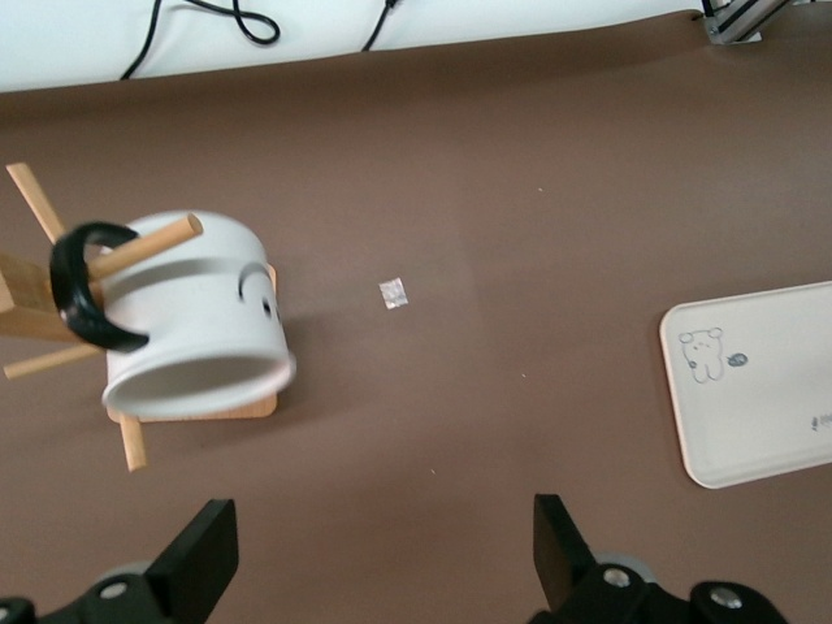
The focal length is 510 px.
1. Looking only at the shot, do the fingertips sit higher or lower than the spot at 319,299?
lower
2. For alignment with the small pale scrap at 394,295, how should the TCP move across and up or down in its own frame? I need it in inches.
0.7 left / 2.1 up
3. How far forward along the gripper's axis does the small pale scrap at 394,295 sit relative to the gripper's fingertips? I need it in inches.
15.6
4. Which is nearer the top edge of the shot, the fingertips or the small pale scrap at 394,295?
the small pale scrap at 394,295
